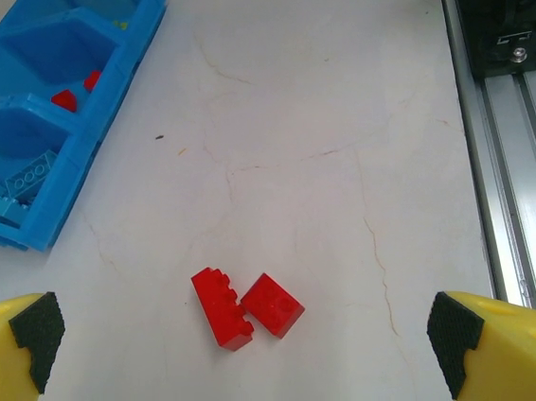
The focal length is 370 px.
**Question:** Is the 0.4 inches opening of the gripper wide enough for the red lego at <232, 330>? Format: JSON
**Answer:** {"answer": false}

**Question:** The red lego at <232, 330> doesn't move, so does the blue tray at <87, 15> have to travel farther from the camera or closer to the camera to get to it? Format: JSON
**Answer:** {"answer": "closer"}

**Question:** right or left: where does the red lego at <232, 330> have to go to get to the blue tray at <87, 15>? Format: JSON
**Answer:** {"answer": "left"}

